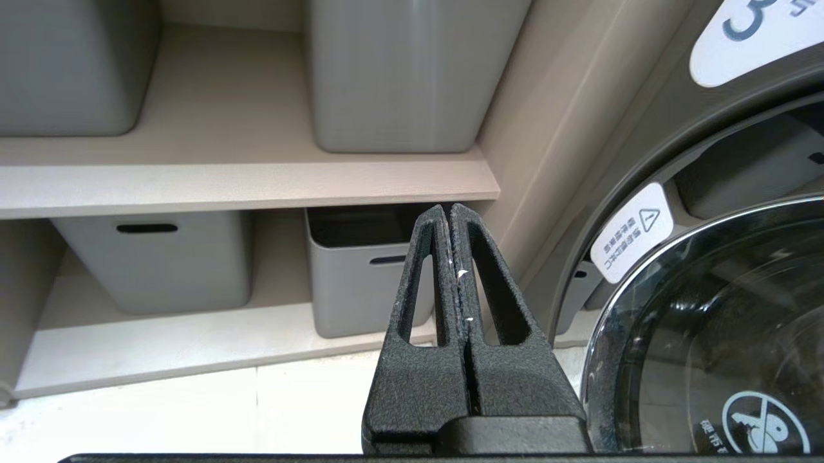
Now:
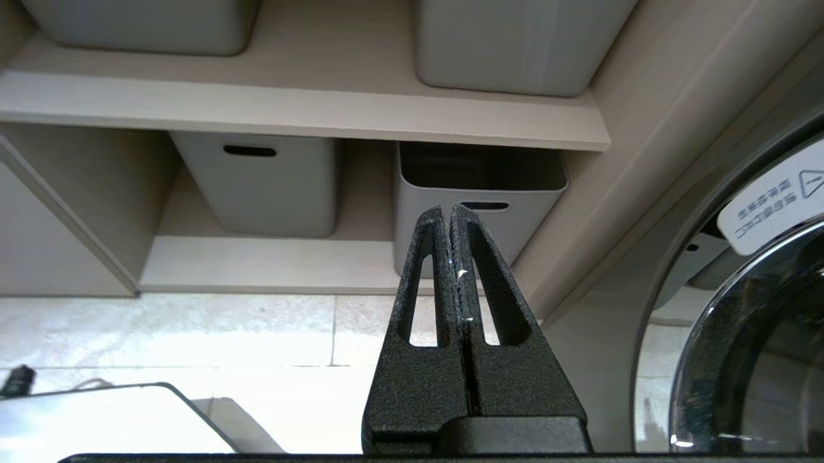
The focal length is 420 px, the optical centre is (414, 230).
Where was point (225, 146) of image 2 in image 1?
[119, 226]
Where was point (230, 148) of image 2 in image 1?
[125, 228]
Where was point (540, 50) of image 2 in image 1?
[427, 115]
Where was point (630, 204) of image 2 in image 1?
[525, 243]
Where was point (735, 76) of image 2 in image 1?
[586, 131]
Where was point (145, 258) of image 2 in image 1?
[23, 359]
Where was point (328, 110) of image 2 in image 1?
[229, 183]
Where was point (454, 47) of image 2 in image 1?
[348, 116]
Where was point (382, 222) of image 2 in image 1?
[298, 284]
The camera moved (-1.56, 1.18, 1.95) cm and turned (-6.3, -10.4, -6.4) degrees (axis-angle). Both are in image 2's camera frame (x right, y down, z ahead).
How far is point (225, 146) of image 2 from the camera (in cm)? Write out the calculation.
Match in image 1: (119, 226)
Lens distortion: small
Without the rotation = (119, 226) rotated by (6.3, 10.4, 6.4) degrees = (223, 156)
Shift in y = 156 − 146 = 10 px
Pixels from centre = 156 − 230 = -74 px
Depth = (focal length × move down − pixels from centre × move ahead) ÷ shift = (420 × 1.18 − (-74) × 1.95) ÷ 10 = (495.6 − (-144.3)) ÷ 10 = 639.9 ÷ 10 = 64.0 cm
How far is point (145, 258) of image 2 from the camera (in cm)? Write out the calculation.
Match in image 1: (23, 359)
Lens distortion: small
Without the rotation = (23, 359) rotated by (6.3, 10.4, 6.4) degrees = (144, 263)
Shift in y = 263 − 258 = 5 px, too small to triangulate
Estimated depth ≈ 78.5 cm
